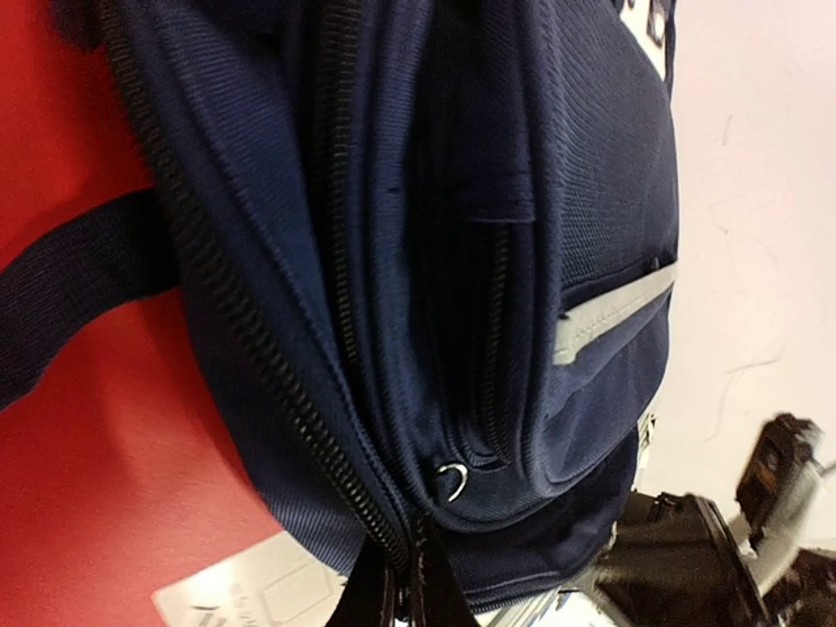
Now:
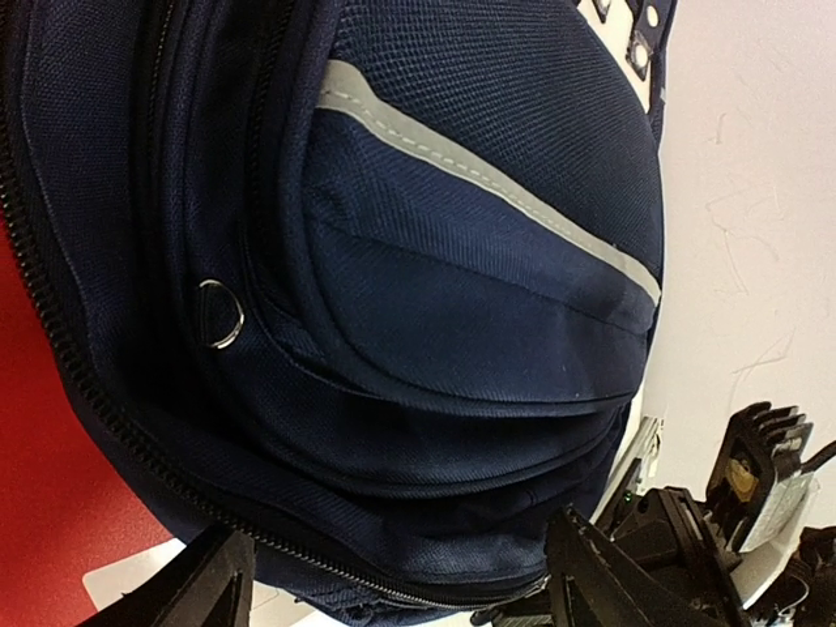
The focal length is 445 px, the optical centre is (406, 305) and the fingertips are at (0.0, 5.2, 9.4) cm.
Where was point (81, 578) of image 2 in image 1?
[149, 597]
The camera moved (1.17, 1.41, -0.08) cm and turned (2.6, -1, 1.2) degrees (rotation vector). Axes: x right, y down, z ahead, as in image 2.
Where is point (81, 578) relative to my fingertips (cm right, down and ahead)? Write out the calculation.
In image 1: (149, 597)
Lens distortion: too large to triangulate
Depth by eye ≈ 8.4 cm
Right of the camera ≈ -9.0 cm
Down from the camera ≈ 7.5 cm
Offset = (right, down, depth) − fingertips = (-9.0, 7.5, 8.4) − (0.0, 5.2, 9.4) = (-9.0, 2.3, -1.0) cm
Between the fingers? no
